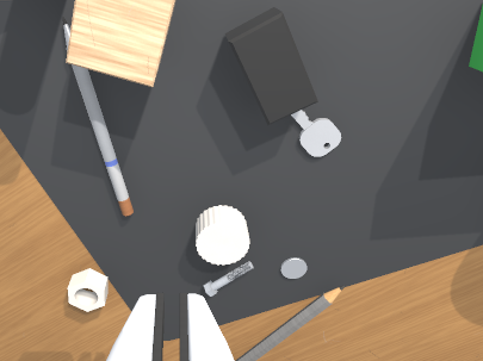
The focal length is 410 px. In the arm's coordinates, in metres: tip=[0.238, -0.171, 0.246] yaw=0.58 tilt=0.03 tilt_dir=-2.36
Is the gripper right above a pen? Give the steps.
Pen: pixel (100, 131)
Where the gripper would land: (184, 94)
Offset right in the picture ≈ -0.049 m
Offset up in the picture ≈ -0.020 m
Picture right, in the arm's axes = (cos(yaw), sin(yaw)) = (cos(0.58), sin(0.58)) = (0.836, 0.548)
Picture up, in the arm's axes = (-sin(yaw), cos(yaw)) = (-0.548, 0.836)
Move = offset right × picture right + offset up × picture up = -0.049 × (0.836, 0.548) + (-0.020) × (-0.548, 0.836) = (-0.030, -0.044) m
Target = tip + move = (0.238, -0.171) + (-0.030, -0.044) = (0.208, -0.215) m
Distance to move = √((-0.030)² + (-0.044)²) = 0.053 m
Lined up (within 0.02 m)? 0.053 ≥ 0.02, so no
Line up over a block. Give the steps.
Block: pixel (272, 66)
Where the gripper would land: (184, 94)
Offset right in the picture ≈ 0.043 m
Offset up in the picture ≈ 0.022 m
Picture right, in the arm's axes = (cos(yaw), sin(yaw)) = (cos(0.58), sin(0.58)) = (0.836, 0.548)
Picture up, in the arm's axes = (-sin(yaw), cos(yaw)) = (-0.548, 0.836)
Move = offset right × picture right + offset up × picture up = 0.043 × (0.836, 0.548) + 0.022 × (-0.548, 0.836) = (0.024, 0.042) m
Target = tip + move = (0.238, -0.171) + (0.024, 0.042) = (0.262, -0.129) m
Distance to move = √(0.024² + 0.042²) = 0.048 m
Lined up before moving (within 0.02 m)? 0.048 ≥ 0.02, so no
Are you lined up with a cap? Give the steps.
Cap: pixel (222, 235)
Where the gripper would land: (184, 94)
Offset right in the picture ≈ 0.023 m
Offset up in the picture ≈ -0.085 m
Picture right, in the arm's axes = (cos(yaw), sin(yaw)) = (cos(0.58), sin(0.58)) = (0.836, 0.548)
Picture up, in the arm's axes = (-sin(yaw), cos(yaw)) = (-0.548, 0.836)
Move = offset right × picture right + offset up × picture up = 0.023 × (0.836, 0.548) + (-0.085) × (-0.548, 0.836) = (0.066, -0.058) m
Target = tip + move = (0.238, -0.171) + (0.066, -0.058) = (0.304, -0.229) m
Distance to move = √(0.066² + (-0.058)²) = 0.088 m
Lined up (within 0.02 m)? 0.088 ≥ 0.02, so no
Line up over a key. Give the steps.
Key: pixel (317, 135)
Where the gripper would land: (184, 94)
Offset right in the picture ≈ 0.078 m
Offset up in the picture ≈ -0.023 m
Picture right, in the arm's axes = (cos(yaw), sin(yaw)) = (cos(0.58), sin(0.58)) = (0.836, 0.548)
Picture up, in the arm's axes = (-sin(yaw), cos(yaw)) = (-0.548, 0.836)
Move = offset right × picture right + offset up × picture up = 0.078 × (0.836, 0.548) + (-0.023) × (-0.548, 0.836) = (0.078, 0.024) m
Target = tip + move = (0.238, -0.171) + (0.078, 0.024) = (0.316, -0.147) m
Distance to move = √(0.078² + 0.024²) = 0.082 m
Lined up before moving (within 0.02 m)? 0.082 ≥ 0.02, so no
